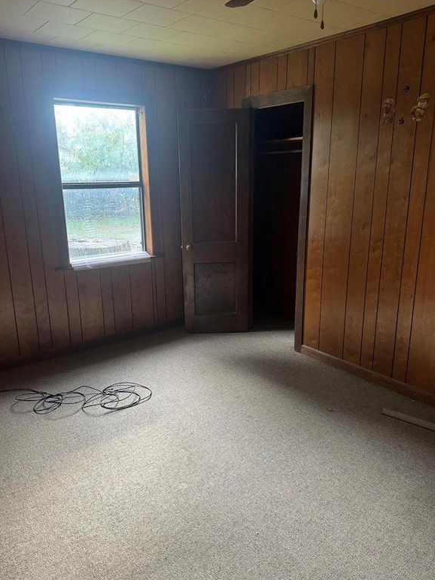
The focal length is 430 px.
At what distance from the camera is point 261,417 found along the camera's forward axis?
9.46ft

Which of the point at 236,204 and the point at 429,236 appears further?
the point at 236,204

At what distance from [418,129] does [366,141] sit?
40 cm

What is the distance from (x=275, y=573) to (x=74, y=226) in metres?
3.10

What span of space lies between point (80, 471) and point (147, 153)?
2.88m

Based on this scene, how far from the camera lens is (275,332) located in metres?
4.47

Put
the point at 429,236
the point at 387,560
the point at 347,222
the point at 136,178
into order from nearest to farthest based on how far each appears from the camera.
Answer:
the point at 387,560
the point at 429,236
the point at 347,222
the point at 136,178

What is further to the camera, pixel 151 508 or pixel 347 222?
pixel 347 222

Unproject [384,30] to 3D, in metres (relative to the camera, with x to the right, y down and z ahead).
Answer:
(1.12, -1.74, 2.90)

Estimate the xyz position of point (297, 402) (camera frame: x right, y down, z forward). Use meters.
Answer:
(0.57, 0.80, 3.07)

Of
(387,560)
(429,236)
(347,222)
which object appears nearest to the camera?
(387,560)

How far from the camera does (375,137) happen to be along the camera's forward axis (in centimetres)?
309

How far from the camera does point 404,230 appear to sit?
300 cm

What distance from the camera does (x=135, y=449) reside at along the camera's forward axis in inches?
101

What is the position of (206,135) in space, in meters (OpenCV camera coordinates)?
(-0.10, -1.46, 4.06)

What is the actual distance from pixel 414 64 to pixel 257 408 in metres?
2.48

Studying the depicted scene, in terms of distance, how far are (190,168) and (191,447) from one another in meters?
2.60

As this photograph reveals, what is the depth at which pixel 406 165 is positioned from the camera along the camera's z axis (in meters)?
2.94

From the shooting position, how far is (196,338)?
4318 millimetres

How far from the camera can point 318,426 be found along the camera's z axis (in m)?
2.77

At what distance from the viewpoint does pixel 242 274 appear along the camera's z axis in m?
4.34

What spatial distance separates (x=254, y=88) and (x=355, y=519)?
354 cm
